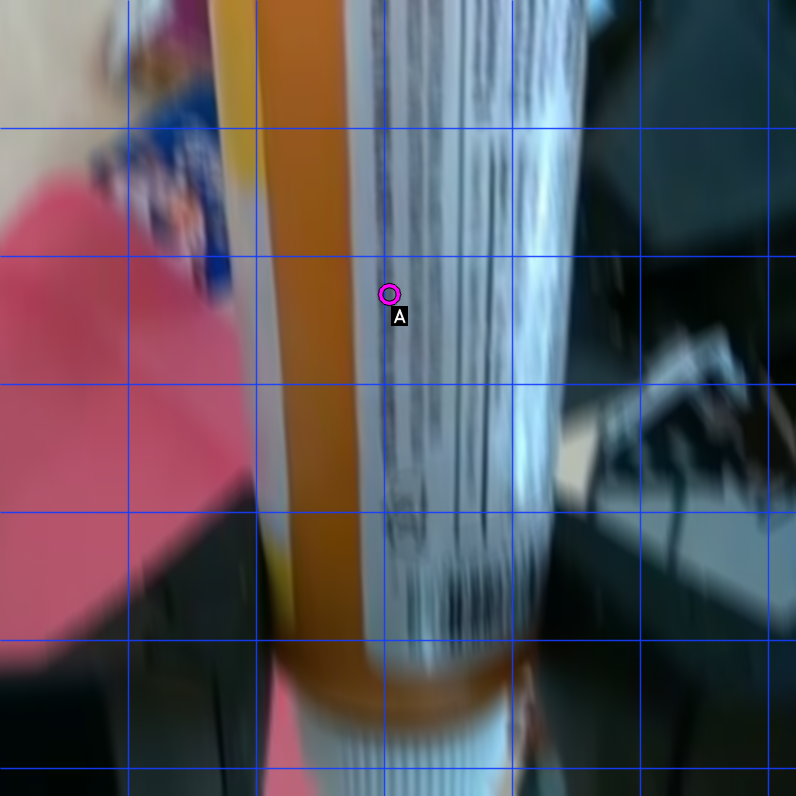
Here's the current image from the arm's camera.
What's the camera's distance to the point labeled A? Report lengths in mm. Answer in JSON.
{"answer_mm": 67}
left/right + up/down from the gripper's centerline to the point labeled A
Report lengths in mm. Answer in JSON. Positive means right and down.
{"right_mm": -4, "down_mm": -39}
